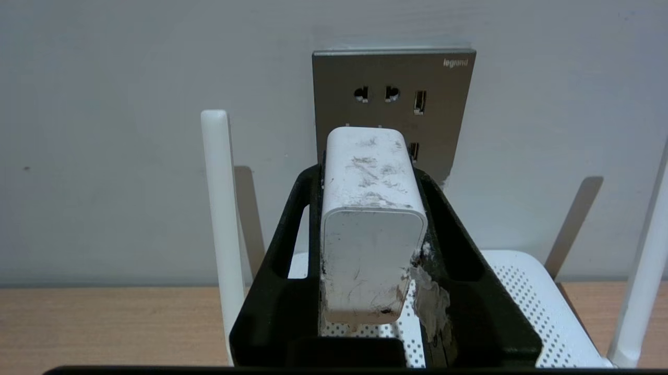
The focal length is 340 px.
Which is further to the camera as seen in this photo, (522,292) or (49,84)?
(522,292)

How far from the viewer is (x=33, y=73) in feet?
0.624

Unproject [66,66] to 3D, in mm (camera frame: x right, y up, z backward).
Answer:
(-149, 70, -186)

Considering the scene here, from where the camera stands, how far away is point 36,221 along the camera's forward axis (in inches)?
9.87

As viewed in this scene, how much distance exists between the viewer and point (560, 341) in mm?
213

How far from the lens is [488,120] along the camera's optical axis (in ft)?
0.654

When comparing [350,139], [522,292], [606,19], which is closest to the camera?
[350,139]

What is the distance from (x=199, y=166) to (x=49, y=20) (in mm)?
104

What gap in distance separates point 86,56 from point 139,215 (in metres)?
0.109

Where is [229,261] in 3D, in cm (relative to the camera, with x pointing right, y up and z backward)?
(-5.6, -3.7, -18.2)

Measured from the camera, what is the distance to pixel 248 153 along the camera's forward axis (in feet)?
0.698

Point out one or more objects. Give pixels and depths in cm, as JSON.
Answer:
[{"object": "grey wall socket", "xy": [393, 98], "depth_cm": 18.3}, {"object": "scuffed white block", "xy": [370, 223], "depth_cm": 8.7}]

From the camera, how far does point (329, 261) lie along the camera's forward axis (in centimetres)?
9.4

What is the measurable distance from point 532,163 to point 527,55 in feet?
0.232

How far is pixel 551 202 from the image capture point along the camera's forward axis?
0.237m

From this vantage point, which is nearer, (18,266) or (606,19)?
(606,19)

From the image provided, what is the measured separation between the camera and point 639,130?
20.6cm

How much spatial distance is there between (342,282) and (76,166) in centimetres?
21.8
